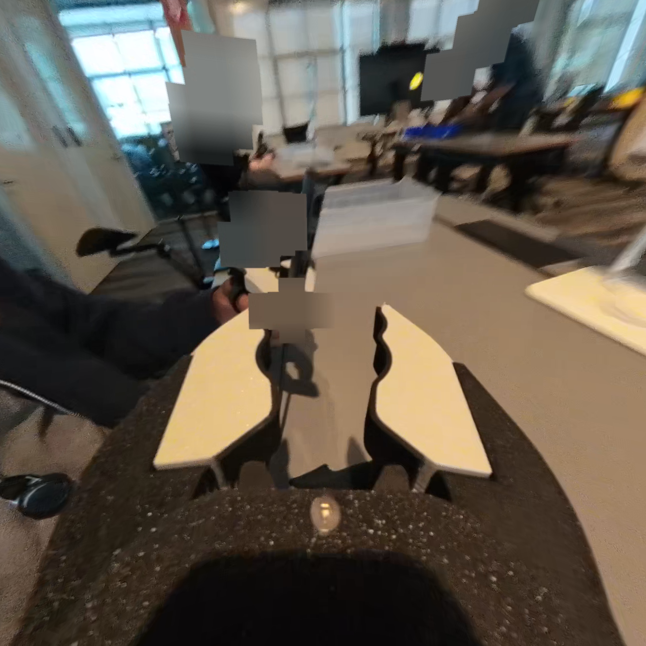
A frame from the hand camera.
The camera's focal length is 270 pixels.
Report the depth value at point (14, 569). Report lengths in meters. -> around 0.196 meters
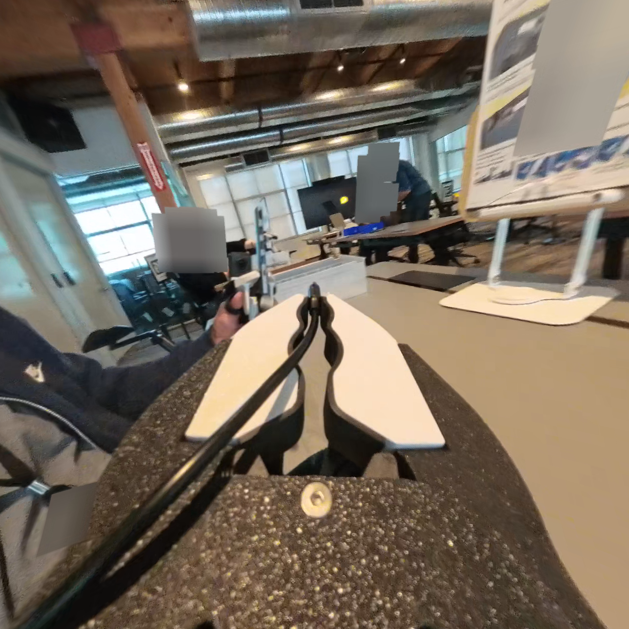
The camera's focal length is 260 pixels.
Report the depth value at point (628, 135). Report lengths in meters. -> around 0.344 meters
